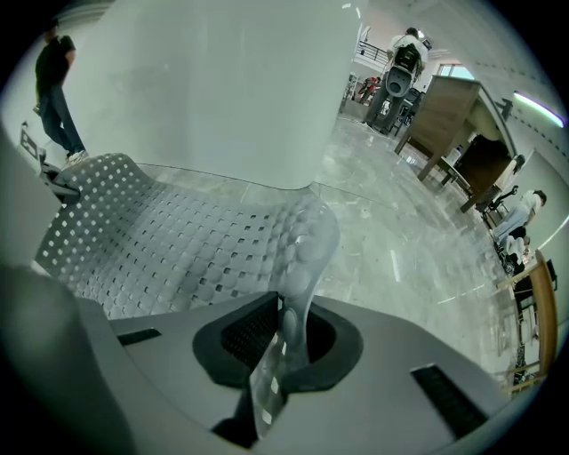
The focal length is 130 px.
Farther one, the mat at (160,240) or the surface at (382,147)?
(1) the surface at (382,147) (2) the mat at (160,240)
1
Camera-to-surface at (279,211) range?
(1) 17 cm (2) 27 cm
2
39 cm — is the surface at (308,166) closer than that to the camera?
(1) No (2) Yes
2
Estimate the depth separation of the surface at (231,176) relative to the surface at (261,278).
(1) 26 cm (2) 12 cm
2
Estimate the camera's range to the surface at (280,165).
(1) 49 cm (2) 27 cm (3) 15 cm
2
